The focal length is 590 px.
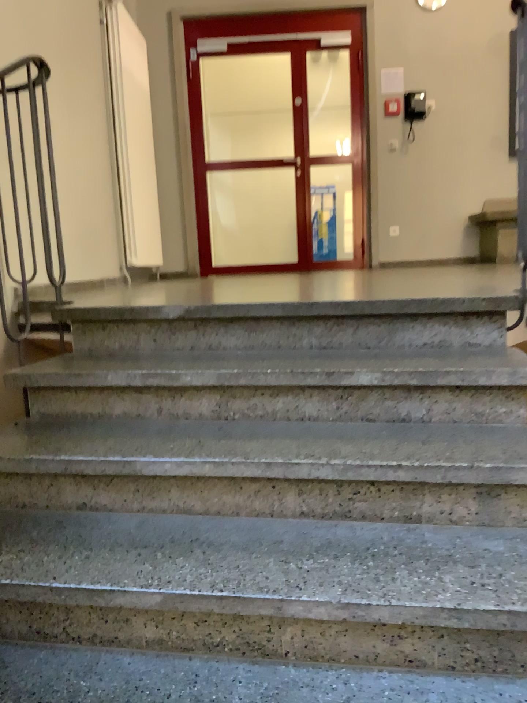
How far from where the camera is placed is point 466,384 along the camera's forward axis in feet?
5.34

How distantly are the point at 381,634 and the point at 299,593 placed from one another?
0.61ft

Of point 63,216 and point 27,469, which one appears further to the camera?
point 63,216

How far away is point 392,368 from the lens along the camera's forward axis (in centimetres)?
165

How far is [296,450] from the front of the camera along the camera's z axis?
1.53m

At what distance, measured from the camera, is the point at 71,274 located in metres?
3.61

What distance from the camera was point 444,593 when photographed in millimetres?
1143

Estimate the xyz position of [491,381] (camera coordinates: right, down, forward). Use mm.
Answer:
(622, 103, 1598)

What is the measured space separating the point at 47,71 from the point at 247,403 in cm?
151

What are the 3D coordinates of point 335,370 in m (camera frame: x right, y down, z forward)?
(0.21, 0.08, 1.69)

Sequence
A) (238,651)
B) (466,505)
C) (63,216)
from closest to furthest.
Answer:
1. (238,651)
2. (466,505)
3. (63,216)

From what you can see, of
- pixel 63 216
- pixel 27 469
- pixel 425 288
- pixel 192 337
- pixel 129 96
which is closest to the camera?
pixel 27 469

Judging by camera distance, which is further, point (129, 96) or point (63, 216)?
point (129, 96)

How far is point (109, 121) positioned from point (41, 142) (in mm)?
2333

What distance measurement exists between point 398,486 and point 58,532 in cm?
84

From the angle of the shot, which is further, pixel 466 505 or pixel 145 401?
pixel 145 401

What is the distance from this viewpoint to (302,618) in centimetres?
118

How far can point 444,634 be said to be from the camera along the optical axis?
1.16 metres

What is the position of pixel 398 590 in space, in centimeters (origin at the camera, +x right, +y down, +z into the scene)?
(27, 49, 116)

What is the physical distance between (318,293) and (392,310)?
2.13 ft

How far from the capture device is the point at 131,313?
87.0 inches

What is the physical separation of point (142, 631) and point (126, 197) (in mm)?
3786

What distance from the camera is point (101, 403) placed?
192 cm
